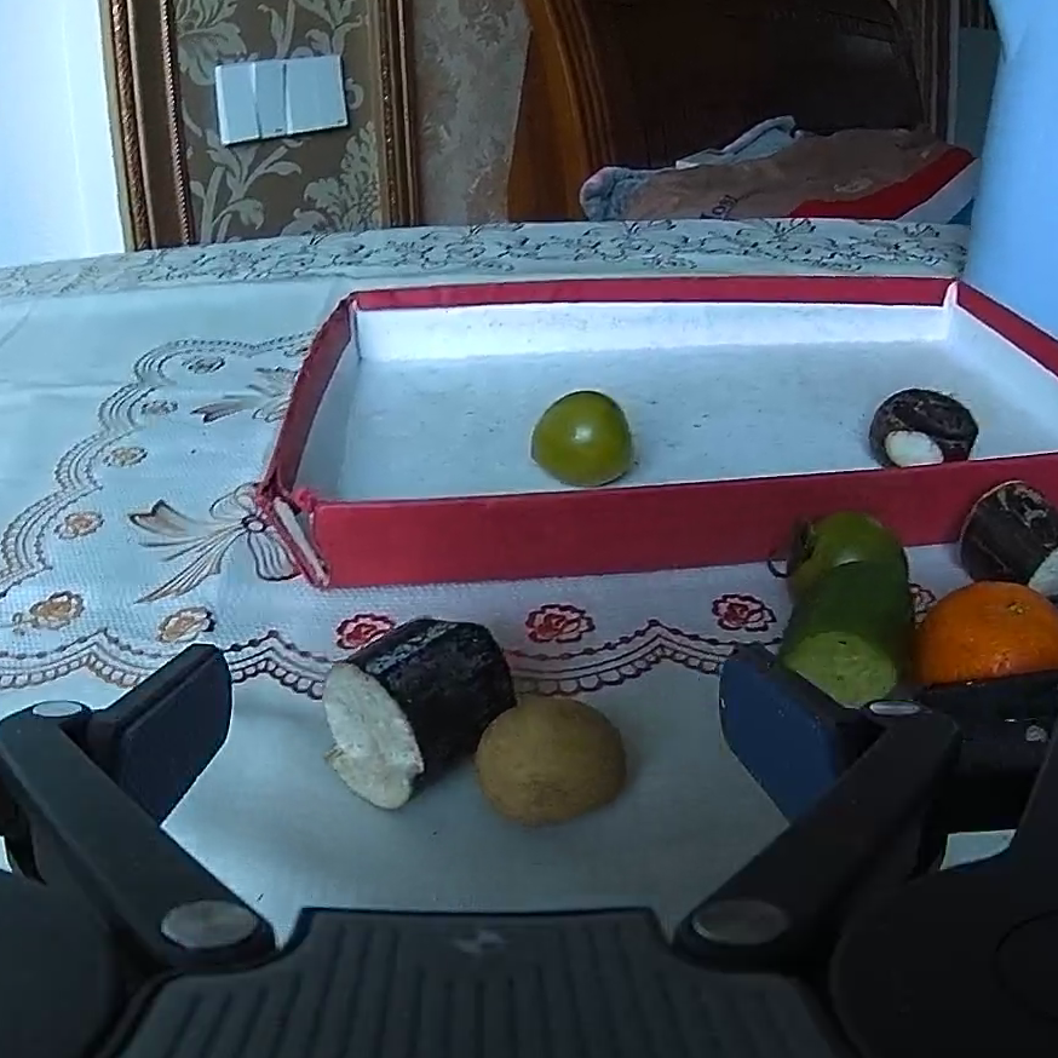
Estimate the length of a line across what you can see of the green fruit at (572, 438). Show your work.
Actual span ≈ 3.3 cm
Edges: (532, 438), (631, 438)
Span in pixels = 631 - 532 = 99 px
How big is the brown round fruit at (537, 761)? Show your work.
Actual span ≈ 3.1 cm
Edges: (479, 776), (621, 740)
Span in pixels = √((621 - 479)² + (776 - 740)²) = 146 px
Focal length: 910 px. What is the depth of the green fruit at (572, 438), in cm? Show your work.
Distance = focal length × actual span / span in pixels = 910 × 3.3 / 99 = 30.3 cm
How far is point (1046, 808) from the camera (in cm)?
6.8
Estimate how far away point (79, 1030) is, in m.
0.05
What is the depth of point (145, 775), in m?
0.10
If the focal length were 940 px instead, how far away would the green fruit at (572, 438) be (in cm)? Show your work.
Distance = focal length × actual span / span in pixels = 940 × 3.3 / 99 = 31.3 cm
